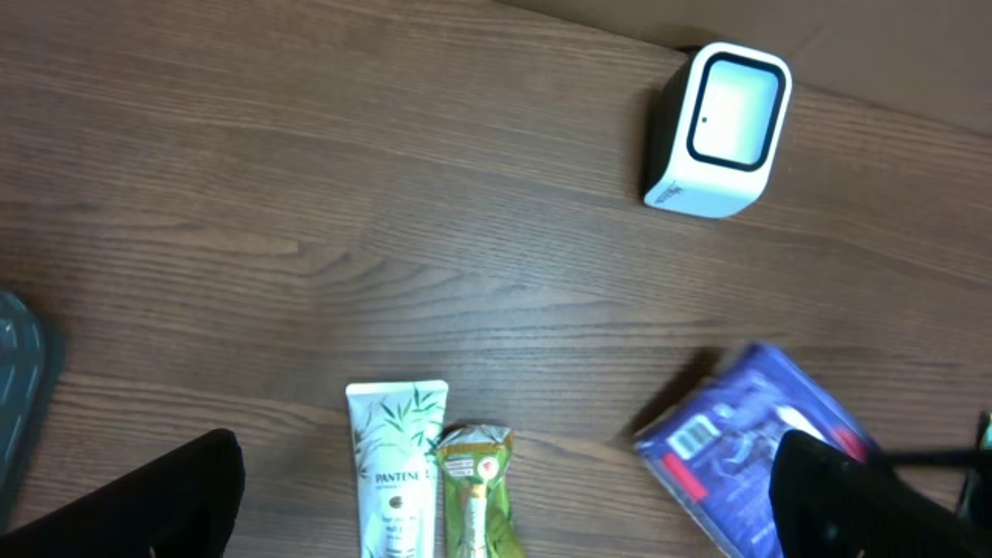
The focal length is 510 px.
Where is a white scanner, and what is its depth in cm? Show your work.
Position in the image: (721, 103)
Edge pixels: (693, 214), (735, 45)
Size in pixels = sqrt((735 - 693)^2 + (214 - 45)^2) = 174 px
Real size ≈ 13.9 cm
Distance = focal length * real size / size in pixels = 510 * 13.9 / 174 = 40.7 cm
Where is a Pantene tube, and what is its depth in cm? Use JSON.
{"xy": [397, 408], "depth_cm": 37.9}
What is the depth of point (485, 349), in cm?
41.5
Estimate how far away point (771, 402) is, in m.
0.33
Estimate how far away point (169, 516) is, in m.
0.08
